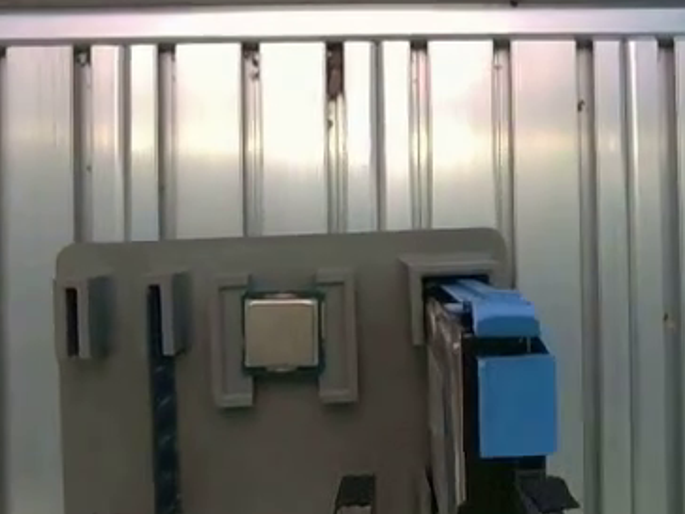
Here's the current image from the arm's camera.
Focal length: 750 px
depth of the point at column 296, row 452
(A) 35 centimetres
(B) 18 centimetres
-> A
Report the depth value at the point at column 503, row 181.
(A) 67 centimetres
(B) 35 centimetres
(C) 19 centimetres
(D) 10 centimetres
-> B
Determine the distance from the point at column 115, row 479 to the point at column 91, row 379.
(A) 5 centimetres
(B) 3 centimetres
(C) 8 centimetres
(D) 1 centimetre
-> A
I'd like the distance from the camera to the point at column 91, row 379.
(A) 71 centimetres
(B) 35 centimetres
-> B
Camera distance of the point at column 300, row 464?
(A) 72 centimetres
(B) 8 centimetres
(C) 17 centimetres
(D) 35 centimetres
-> D
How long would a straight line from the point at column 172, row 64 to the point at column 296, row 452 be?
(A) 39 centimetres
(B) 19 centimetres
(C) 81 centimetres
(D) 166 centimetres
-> B
